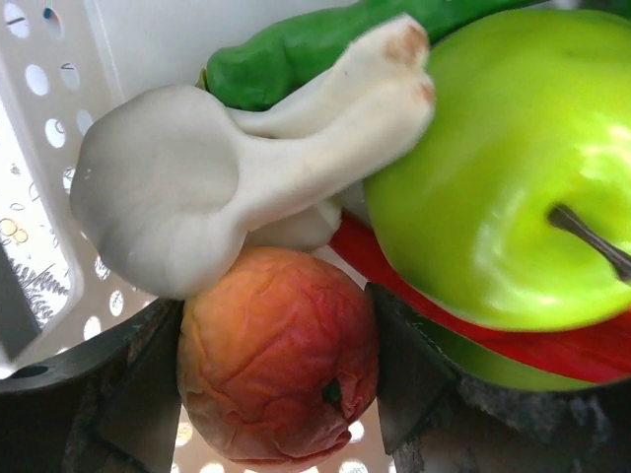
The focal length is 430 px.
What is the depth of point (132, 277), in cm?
12.2
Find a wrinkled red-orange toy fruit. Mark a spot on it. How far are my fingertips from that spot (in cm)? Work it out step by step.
Where the fingertips would meet: pixel (279, 293), depth ≈ 14.9 cm
Wrinkled red-orange toy fruit: pixel (274, 335), depth ≈ 10.5 cm
Forward = object depth - fingertip depth = 10.5 - 14.9 = -4.4 cm
Right of the fingertips ≈ -0.1 cm
Down from the fingertips ≈ 0.5 cm
Total distance = √(forward² + right² + down²) = √((-4.4)² + (-0.1)² + 0.5²) = 4.4 cm
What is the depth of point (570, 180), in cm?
8.4
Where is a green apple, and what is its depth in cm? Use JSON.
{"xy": [530, 158], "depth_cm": 8.4}
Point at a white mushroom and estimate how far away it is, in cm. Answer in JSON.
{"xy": [185, 197], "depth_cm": 12.1}
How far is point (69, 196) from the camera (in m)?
0.123
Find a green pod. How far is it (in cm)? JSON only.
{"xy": [304, 49], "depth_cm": 12.3}
